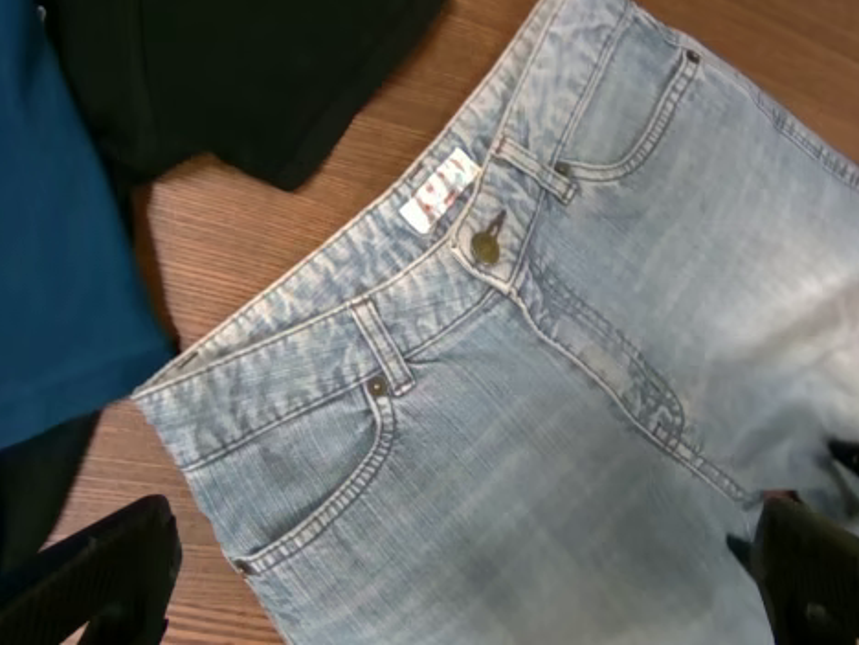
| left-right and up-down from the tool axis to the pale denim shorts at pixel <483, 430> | 0.7 centimetres to the right and 12.7 centimetres down |
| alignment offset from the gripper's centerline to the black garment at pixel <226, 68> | 11.8 centimetres to the left and 5.3 centimetres up |
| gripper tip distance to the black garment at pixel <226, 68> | 27.2 centimetres |
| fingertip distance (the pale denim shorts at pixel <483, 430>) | 23.3 centimetres |
